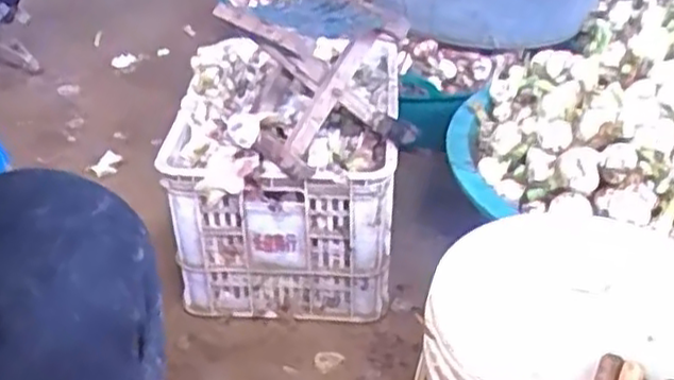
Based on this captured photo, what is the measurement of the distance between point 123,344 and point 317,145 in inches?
38.36

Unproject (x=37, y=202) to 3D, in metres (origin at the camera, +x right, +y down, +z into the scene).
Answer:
(-0.154, 0.006, 0.383)

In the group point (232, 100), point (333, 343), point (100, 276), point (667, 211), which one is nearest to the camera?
point (100, 276)

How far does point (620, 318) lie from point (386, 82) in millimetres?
751

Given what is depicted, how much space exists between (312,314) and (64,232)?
93.8cm

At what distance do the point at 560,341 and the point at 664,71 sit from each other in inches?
20.88

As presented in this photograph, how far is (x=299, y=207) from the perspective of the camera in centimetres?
117.8

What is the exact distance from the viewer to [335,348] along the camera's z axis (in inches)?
48.44

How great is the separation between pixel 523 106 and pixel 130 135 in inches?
41.09

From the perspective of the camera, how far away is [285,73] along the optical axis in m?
1.292

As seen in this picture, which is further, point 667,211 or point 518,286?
point 667,211

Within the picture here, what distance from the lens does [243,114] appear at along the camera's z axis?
130.8cm

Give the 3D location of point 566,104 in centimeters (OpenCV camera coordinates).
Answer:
(39.2, -14.6, 128.5)

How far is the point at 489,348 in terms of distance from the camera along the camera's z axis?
3.108 feet

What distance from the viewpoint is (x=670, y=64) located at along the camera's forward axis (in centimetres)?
119.3

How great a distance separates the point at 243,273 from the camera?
4.138ft

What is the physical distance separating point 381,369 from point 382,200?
0.266 metres

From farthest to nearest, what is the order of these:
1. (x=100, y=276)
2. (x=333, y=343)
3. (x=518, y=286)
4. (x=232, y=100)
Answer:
(x=232, y=100), (x=333, y=343), (x=518, y=286), (x=100, y=276)

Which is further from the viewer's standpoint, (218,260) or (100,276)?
(218,260)

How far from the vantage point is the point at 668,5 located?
1.639 meters

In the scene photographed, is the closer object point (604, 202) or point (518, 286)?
point (518, 286)

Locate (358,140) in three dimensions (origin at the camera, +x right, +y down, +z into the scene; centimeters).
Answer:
(3.8, -8.5, 129.2)

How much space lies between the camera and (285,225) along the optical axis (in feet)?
3.934
